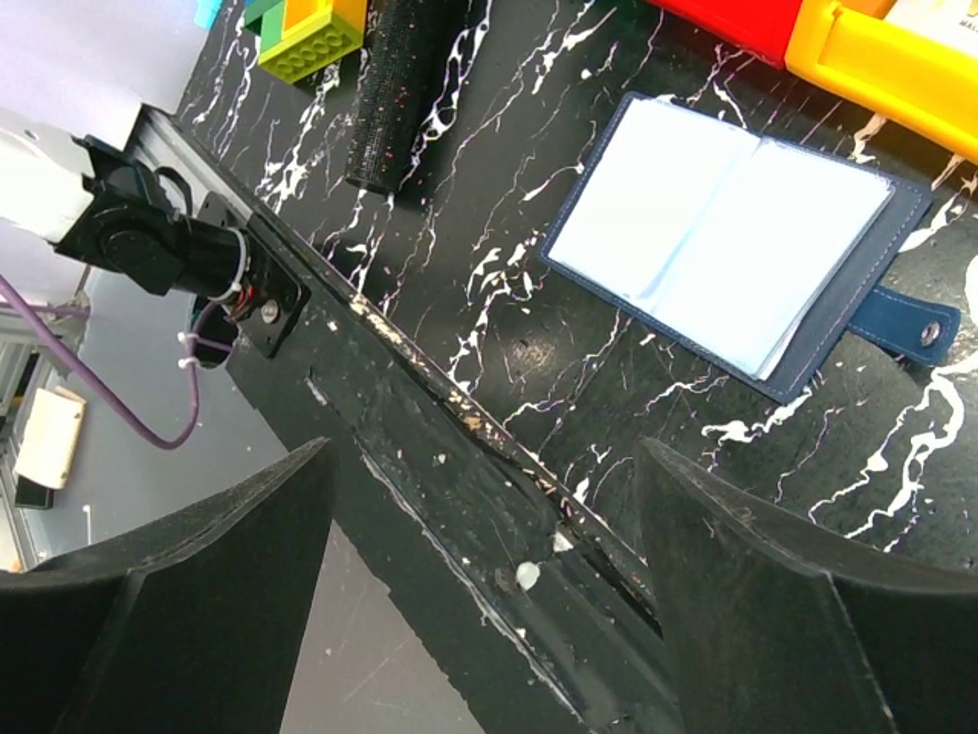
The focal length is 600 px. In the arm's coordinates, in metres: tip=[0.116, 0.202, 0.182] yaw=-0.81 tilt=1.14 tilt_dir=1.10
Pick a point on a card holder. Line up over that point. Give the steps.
Card holder: pixel (911, 328)
Spot straight below the gripper: (698, 462)
Error right in the image ≈ 0.089 m
Error up in the image ≈ 0.050 m
Image right, in the arm's axes = (cos(yaw), sin(yaw)) = (cos(-0.81), sin(-0.81)) = (0.689, -0.724)
Image up, in the arm's axes = (-sin(yaw), cos(yaw)) = (0.724, 0.689)
Move = error right × image right + error up × image up = 0.089 × (0.689, -0.724) + 0.050 × (0.724, 0.689) = (0.098, -0.030) m
Target = tip + move = (0.116, 0.202) + (0.098, -0.030) = (0.214, 0.172) m
Distance to move = √(0.098² + (-0.030)²) = 0.102 m
Lined up already (within 0.02 m)? 0.102 ≥ 0.02, so no
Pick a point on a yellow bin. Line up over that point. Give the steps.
Yellow bin: pixel (877, 64)
Spot straight below the gripper: (698, 462)
Error right in the image ≈ 0.089 m
Error up in the image ≈ 0.147 m
Image right, in the arm's axes = (cos(yaw), sin(yaw)) = (cos(-0.81), sin(-0.81)) = (0.689, -0.724)
Image up, in the arm's axes = (-sin(yaw), cos(yaw)) = (0.724, 0.689)
Move = error right × image right + error up × image up = 0.089 × (0.689, -0.724) + 0.147 × (0.724, 0.689) = (0.168, 0.037) m
Target = tip + move = (0.116, 0.202) + (0.168, 0.037) = (0.284, 0.239) m
Distance to move = √(0.168² + 0.037²) = 0.172 m
Lined up already (within 0.02 m)? 0.172 ≥ 0.02, so no
